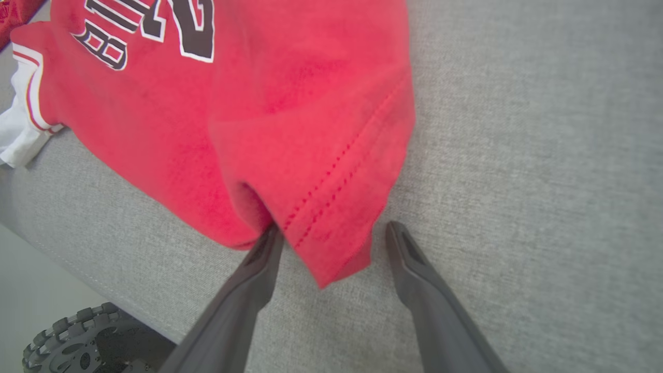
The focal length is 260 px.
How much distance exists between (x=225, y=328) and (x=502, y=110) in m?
0.121

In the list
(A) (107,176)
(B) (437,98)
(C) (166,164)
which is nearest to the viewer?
(B) (437,98)

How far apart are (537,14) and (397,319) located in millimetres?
136

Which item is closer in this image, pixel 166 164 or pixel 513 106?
pixel 513 106

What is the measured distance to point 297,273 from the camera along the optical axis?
0.116 m

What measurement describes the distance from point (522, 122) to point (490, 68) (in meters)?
0.026

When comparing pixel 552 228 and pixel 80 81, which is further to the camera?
pixel 80 81

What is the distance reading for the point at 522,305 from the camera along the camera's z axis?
0.086 metres

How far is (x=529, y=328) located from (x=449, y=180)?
0.058 meters

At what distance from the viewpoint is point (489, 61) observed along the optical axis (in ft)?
0.335

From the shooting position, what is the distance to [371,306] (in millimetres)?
103

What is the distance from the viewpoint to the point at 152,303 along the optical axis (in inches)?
5.43

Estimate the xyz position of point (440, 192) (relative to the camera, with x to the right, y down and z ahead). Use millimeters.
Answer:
(43, -6, 101)

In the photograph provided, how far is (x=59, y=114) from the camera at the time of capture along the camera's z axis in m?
0.170

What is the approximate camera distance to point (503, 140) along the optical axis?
0.097 metres

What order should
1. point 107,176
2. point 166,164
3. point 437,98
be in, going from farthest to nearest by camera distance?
point 107,176 > point 166,164 > point 437,98

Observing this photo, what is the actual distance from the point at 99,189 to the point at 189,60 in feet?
0.337

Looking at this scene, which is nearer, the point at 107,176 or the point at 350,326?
the point at 350,326

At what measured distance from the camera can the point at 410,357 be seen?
0.097 metres

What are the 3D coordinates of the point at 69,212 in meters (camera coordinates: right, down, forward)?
(-0.180, 0.004, 0.169)

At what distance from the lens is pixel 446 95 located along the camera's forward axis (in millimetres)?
106

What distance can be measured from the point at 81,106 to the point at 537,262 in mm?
265

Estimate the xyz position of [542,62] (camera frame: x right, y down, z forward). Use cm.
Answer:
(8.2, -5.6, 9.6)
